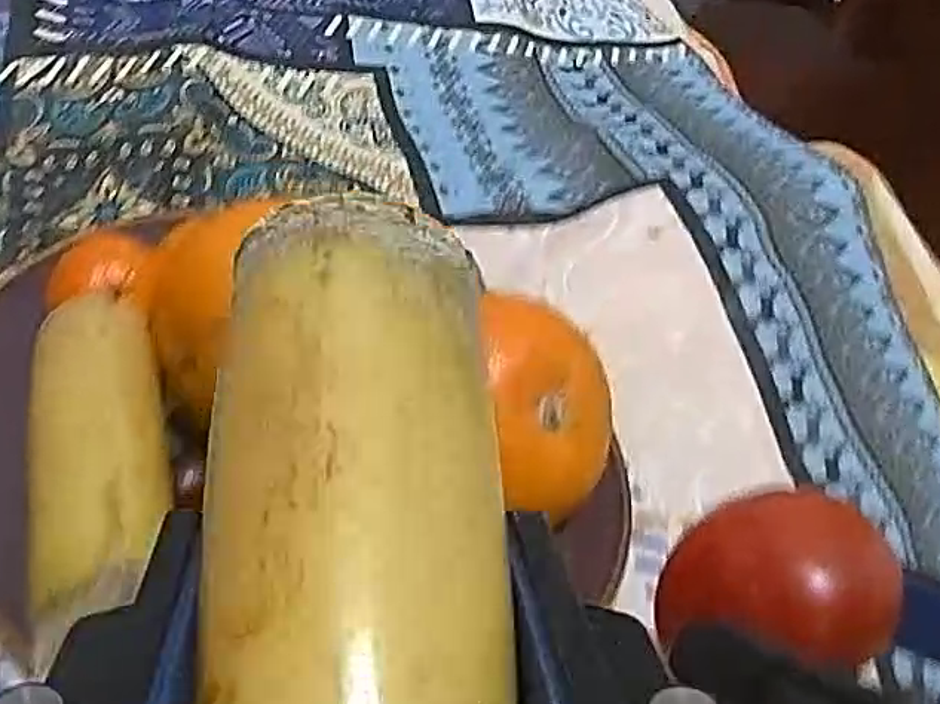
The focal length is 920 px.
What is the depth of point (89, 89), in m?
0.344
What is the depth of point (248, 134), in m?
0.352
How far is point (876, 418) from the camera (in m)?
0.287
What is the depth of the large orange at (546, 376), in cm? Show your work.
Physical size ≈ 5.6 cm
Edge pixels: (536, 301), (567, 515)
Apparent size = √((567 - 536)² + (515 - 301)²) = 216 px
Depth = focal length × physical size / apparent size = 920 × 5.6 / 216 = 23.9 cm
